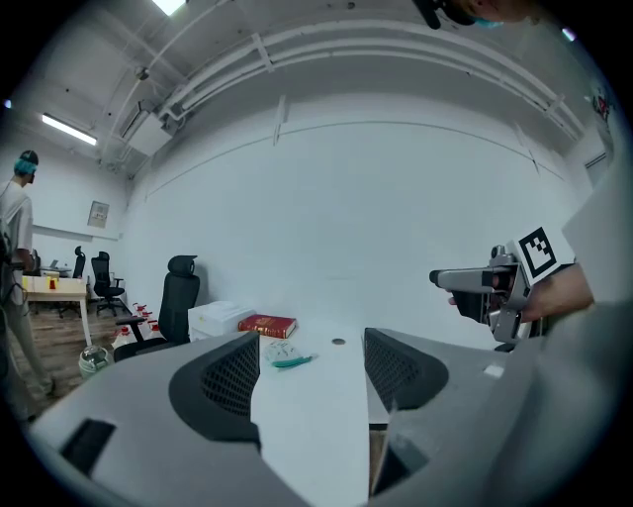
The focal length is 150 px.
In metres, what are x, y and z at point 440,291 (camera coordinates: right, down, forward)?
(0.685, 0.198, 0.681)

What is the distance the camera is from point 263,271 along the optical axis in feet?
3.038

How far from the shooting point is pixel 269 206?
0.956 meters

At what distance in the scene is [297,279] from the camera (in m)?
0.869

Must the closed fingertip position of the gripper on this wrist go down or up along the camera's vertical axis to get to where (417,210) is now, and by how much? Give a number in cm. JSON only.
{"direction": "up", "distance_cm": 31.3}

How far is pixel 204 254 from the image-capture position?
1.073 meters

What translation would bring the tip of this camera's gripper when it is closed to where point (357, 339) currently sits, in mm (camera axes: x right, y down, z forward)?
(201, 373, 586)

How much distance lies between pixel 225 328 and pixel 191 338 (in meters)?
0.323

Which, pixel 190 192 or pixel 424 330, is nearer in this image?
pixel 424 330

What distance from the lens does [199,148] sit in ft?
4.227

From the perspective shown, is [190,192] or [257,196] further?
[190,192]

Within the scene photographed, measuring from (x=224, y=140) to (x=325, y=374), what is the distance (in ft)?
6.645

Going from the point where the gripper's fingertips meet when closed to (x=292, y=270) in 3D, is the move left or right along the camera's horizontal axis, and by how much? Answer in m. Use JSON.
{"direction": "left", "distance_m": 0.153}

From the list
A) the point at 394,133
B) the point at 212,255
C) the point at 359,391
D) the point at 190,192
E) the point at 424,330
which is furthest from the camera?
the point at 190,192

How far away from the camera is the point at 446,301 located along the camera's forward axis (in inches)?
26.27

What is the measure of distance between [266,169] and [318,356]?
1203 mm

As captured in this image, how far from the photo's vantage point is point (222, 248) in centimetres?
102.7

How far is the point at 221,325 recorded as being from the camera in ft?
2.062

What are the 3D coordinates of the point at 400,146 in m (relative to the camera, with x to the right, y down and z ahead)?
(0.552, -0.729, 0.789)

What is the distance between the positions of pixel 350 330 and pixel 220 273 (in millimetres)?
986

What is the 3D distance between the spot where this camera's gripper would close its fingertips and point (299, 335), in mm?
742

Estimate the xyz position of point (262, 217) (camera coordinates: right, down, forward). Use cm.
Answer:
(-36.4, -25.9, 96.1)

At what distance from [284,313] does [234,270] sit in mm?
465

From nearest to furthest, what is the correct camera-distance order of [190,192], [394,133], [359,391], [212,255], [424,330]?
[359,391] < [424,330] < [394,133] < [212,255] < [190,192]

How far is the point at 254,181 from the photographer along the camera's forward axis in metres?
1.009

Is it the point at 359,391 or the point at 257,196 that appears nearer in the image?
the point at 359,391

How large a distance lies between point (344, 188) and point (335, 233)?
28.2 centimetres
